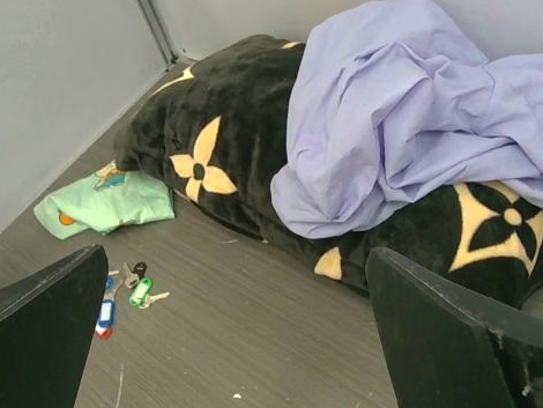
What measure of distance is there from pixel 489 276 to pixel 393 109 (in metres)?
0.184

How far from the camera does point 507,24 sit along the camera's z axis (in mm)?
593

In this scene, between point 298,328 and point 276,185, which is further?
point 298,328

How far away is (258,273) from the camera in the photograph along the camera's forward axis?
0.702m

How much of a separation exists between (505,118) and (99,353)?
0.619 metres

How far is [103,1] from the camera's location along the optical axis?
36.16 inches

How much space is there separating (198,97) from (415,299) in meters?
0.592

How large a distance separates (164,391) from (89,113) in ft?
2.119

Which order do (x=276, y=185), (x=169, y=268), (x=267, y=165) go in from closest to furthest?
(x=276, y=185) < (x=267, y=165) < (x=169, y=268)

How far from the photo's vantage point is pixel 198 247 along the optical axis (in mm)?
749

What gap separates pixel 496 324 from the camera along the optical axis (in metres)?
0.084

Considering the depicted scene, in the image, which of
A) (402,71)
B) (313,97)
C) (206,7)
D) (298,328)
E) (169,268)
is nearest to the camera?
(402,71)

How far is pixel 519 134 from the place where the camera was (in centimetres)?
45.5

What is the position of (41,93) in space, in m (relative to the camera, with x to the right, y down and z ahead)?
(-0.464, -0.224, 0.881)

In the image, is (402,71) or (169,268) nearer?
(402,71)

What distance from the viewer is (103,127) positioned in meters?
1.032

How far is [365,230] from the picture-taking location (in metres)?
0.519

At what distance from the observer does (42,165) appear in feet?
3.074

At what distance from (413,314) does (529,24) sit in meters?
0.600

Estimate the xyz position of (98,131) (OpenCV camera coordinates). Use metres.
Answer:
(-0.400, -0.169, 1.025)

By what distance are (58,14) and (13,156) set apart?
0.970 ft

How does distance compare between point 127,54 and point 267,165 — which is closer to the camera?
point 267,165

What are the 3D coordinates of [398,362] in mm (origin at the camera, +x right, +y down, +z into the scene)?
(34, 43, 125)
